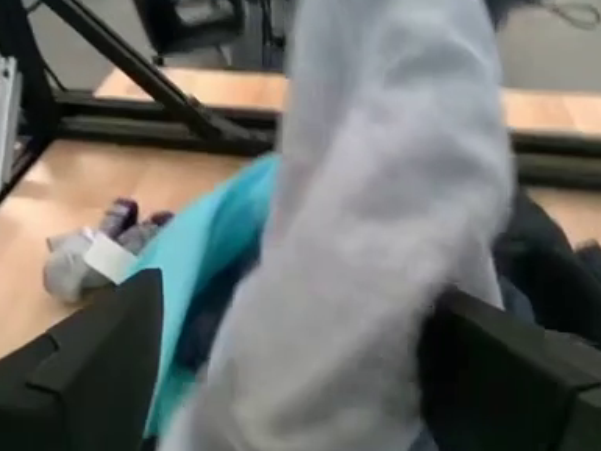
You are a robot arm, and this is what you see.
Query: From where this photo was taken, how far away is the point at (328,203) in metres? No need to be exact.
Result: Its depth is about 0.09 meters.
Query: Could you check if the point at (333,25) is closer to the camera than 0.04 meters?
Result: no
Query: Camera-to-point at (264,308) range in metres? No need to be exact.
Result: I'd estimate 0.09 meters.
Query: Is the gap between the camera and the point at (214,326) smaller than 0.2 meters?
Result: no
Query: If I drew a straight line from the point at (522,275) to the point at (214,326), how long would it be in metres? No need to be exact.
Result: I'd say 0.23 meters.
